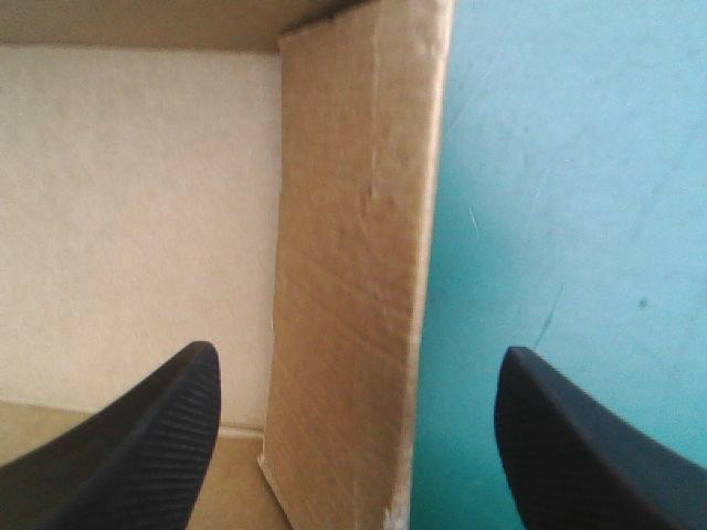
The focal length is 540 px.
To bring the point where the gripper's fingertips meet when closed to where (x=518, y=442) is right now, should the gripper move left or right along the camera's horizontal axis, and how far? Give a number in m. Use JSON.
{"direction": "right", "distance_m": 0.031}

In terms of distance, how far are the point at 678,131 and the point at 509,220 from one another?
0.234ft

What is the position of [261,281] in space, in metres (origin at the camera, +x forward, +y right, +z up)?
(0.238, -0.040, -0.018)

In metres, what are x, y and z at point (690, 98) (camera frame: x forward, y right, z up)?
(0.212, 0.130, 0.054)

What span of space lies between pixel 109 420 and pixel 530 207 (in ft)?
0.60

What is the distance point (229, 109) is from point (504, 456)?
0.18 metres

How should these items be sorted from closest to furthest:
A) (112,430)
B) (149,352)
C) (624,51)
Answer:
(112,430) → (624,51) → (149,352)

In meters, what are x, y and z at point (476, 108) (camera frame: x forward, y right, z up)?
(0.223, 0.051, 0.053)

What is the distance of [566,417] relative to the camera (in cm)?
8.9

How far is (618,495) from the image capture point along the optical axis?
7.0 cm

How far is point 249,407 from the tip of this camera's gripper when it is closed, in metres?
0.14

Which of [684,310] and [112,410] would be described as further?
[684,310]

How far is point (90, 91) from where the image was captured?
23.9 centimetres

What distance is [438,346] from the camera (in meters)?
0.24

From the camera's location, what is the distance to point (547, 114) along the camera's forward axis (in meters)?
0.22

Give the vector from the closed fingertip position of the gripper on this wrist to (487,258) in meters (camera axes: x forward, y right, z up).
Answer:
(0.108, 0.056, 0.024)

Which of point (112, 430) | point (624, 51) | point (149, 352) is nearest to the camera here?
point (112, 430)

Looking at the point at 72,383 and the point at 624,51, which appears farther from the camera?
the point at 72,383

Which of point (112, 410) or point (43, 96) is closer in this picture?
point (112, 410)

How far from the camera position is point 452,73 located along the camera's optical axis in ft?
0.73

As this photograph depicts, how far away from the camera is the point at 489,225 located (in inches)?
8.99

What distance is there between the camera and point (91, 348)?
25.8 centimetres

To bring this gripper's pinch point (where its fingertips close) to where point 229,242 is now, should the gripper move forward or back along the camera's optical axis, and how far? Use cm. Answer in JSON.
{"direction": "forward", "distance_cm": 11.7}

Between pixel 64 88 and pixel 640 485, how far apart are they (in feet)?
0.83

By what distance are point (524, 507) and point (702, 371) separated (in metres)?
0.16

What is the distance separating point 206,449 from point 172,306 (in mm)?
143

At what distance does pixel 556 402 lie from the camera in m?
0.09
